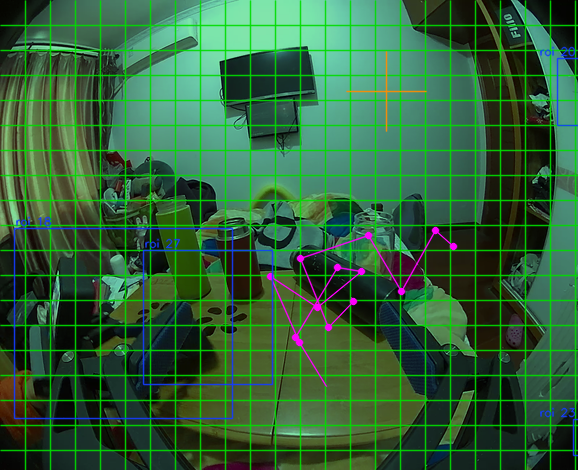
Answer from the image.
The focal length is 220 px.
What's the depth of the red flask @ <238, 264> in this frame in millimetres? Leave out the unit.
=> 345
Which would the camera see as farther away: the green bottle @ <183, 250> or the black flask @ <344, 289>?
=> green bottle
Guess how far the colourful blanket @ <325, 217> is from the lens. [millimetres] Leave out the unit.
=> 973
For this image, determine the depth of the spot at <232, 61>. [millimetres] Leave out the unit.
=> 1372
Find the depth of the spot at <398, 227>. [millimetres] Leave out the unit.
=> 1661
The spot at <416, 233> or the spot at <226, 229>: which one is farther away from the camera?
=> spot at <416, 233>
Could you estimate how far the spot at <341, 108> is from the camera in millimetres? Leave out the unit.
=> 1545
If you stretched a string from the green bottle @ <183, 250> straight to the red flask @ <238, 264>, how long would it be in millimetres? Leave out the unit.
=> 101
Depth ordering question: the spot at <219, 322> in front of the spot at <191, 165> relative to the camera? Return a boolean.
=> True
